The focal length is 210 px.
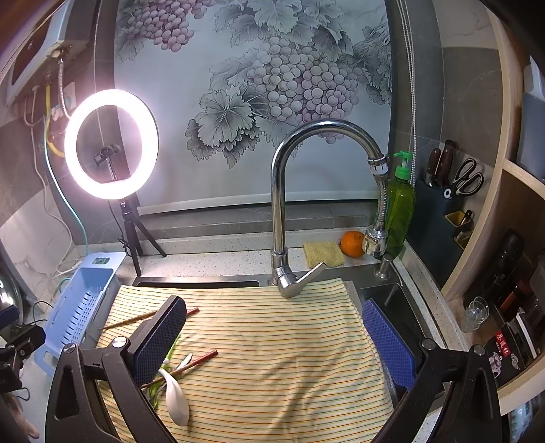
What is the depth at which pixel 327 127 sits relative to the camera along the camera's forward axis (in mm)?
262

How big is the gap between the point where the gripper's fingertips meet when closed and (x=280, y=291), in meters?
0.27

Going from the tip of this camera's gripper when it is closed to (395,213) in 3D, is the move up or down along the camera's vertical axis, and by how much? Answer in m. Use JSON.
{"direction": "up", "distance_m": 0.091}

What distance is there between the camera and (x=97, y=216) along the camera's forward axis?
49.0 centimetres

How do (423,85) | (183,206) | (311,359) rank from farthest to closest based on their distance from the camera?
(183,206), (423,85), (311,359)

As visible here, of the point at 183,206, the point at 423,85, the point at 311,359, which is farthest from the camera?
the point at 183,206

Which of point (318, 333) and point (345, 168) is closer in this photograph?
point (318, 333)

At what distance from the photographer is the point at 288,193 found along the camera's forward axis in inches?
22.08

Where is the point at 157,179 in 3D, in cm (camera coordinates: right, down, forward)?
(-32.4, -16.0, 50.7)

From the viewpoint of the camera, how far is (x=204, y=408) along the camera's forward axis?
21.8cm

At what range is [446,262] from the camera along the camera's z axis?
0.36 m

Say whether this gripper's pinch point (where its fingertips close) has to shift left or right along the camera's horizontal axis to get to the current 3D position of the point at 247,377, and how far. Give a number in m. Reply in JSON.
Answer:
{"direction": "left", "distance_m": 0.042}

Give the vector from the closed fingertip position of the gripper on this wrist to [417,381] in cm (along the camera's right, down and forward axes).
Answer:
(4.6, 1.1, -8.5)

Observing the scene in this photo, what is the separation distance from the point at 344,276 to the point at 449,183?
37.5 centimetres

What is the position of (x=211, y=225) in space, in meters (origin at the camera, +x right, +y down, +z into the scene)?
(-0.164, -0.030, 0.538)

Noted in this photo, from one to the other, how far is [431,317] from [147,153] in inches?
27.57

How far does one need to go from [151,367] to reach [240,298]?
338 mm

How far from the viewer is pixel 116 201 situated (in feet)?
1.54

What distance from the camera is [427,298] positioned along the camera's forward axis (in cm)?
37.4

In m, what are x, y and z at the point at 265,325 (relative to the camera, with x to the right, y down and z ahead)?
(-0.015, 0.155, 0.343)

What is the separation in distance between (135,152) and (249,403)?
61.8cm

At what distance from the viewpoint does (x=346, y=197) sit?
573 mm

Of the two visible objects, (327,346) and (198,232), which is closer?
(327,346)

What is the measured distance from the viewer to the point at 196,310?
0.37 m

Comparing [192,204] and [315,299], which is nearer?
[315,299]

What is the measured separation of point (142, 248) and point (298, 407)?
1.925 feet

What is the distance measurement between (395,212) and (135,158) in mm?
681
